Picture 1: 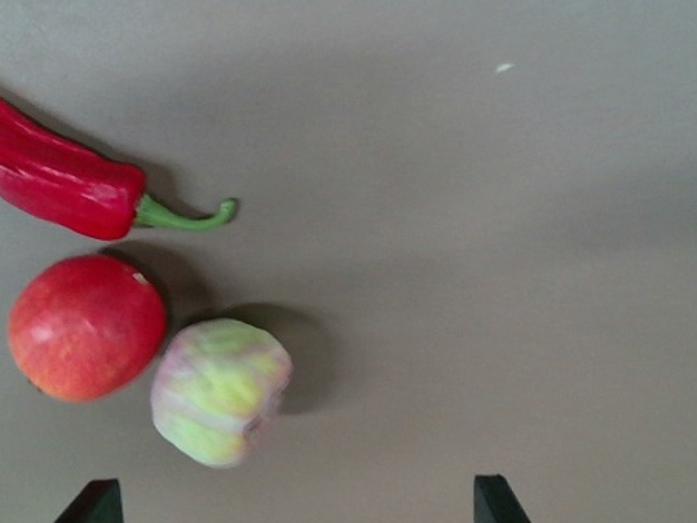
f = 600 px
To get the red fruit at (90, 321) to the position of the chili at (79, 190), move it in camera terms 6 millimetres to the left, 64 millimetres up and 2 millimetres forward.
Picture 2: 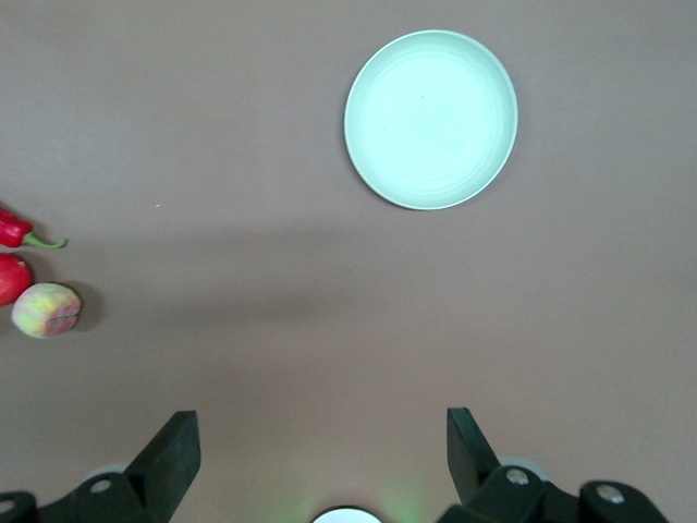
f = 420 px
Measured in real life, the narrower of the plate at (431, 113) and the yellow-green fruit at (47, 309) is the yellow-green fruit.
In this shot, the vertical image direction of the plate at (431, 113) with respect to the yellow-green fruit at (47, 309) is up.
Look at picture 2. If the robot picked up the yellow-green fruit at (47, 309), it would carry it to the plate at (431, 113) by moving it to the right in the frame.
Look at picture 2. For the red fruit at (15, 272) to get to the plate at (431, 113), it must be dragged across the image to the right.
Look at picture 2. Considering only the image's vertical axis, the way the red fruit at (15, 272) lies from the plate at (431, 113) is down.
